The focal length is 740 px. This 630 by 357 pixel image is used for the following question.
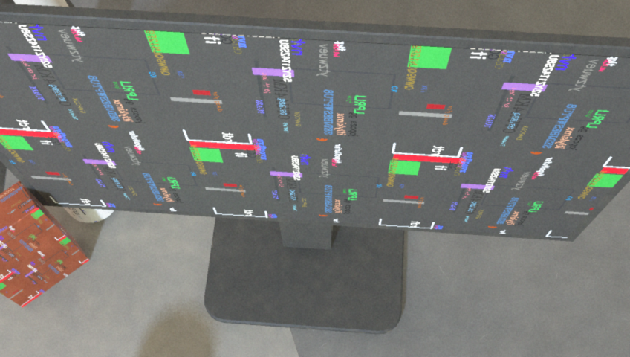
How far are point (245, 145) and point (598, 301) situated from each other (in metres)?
0.469

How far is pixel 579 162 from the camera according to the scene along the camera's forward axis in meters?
0.565

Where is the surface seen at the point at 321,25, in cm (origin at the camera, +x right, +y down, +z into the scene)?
(0.4, -9.1, 43.7)

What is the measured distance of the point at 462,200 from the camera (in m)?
0.651

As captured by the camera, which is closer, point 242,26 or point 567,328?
point 242,26

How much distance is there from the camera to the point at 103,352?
0.805 metres

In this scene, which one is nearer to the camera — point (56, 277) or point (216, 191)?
point (216, 191)

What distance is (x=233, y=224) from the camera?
2.796ft

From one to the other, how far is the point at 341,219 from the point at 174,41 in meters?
0.312

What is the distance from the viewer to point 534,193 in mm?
624

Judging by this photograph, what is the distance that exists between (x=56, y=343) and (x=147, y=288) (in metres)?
0.114

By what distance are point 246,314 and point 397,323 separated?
6.56 inches

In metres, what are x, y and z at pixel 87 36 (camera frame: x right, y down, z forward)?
(-0.142, -0.088, 0.459)

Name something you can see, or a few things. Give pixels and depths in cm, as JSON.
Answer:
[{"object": "box", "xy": [33, 247], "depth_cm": 74.4}]

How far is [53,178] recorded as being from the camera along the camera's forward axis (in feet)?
2.226

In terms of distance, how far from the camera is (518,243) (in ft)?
2.781

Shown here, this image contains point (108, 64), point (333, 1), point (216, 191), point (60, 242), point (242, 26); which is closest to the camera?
point (242, 26)

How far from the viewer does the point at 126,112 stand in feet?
1.799
